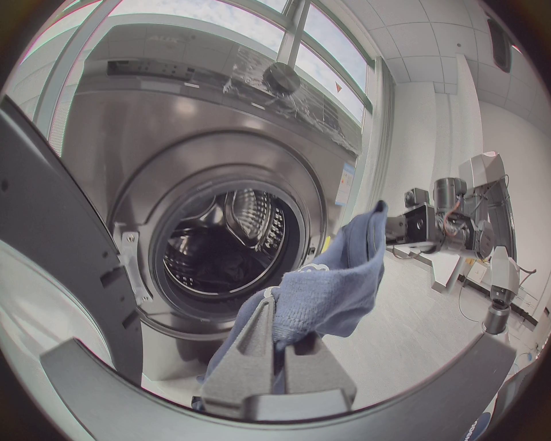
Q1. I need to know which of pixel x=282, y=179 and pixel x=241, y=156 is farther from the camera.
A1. That would be pixel x=282, y=179.

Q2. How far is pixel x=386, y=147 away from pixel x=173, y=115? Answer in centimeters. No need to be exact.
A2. About 244 cm, straight-line.

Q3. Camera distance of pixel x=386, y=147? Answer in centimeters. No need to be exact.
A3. Looks like 165 cm.

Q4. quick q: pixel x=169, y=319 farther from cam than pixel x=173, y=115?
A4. Yes

